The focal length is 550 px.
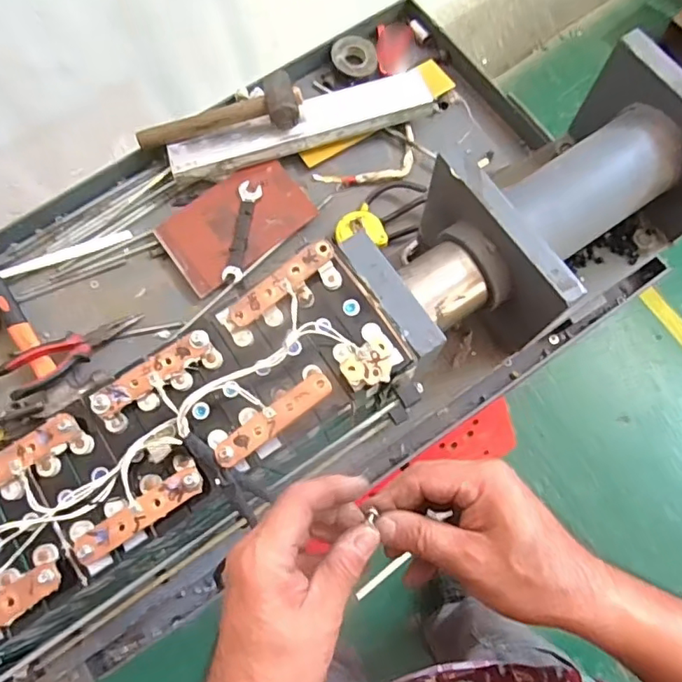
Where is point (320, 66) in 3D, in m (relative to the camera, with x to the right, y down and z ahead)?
(-0.034, -0.449, 0.899)

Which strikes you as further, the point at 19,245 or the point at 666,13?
the point at 666,13

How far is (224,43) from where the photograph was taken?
1278 millimetres

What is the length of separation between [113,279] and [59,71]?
25.49 inches

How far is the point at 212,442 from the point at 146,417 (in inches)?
2.48

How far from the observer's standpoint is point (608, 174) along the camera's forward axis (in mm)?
554

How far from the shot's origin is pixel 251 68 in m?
1.431

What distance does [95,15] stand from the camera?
43.33 inches

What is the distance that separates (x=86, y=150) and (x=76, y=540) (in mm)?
1230

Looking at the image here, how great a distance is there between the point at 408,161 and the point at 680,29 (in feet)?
4.123

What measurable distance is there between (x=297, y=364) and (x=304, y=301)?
2.17 inches

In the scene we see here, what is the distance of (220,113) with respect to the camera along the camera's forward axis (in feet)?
2.698

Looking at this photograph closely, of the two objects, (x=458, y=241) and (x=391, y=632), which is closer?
(x=458, y=241)

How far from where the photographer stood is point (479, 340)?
68.7 centimetres

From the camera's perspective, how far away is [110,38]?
1.156m

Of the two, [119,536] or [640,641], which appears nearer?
[640,641]

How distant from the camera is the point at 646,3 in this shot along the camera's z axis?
1767mm

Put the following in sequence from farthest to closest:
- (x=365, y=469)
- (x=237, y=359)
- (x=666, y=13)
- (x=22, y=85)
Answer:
(x=666, y=13) → (x=22, y=85) → (x=365, y=469) → (x=237, y=359)

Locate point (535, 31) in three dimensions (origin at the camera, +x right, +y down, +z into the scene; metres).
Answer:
(0.613, -0.977, 1.732)

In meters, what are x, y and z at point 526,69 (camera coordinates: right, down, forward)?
(0.567, -0.828, 1.675)

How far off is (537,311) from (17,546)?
50.0 cm

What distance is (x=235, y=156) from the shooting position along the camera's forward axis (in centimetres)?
81.7

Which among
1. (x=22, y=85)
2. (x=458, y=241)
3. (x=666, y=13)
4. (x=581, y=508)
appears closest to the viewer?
(x=458, y=241)
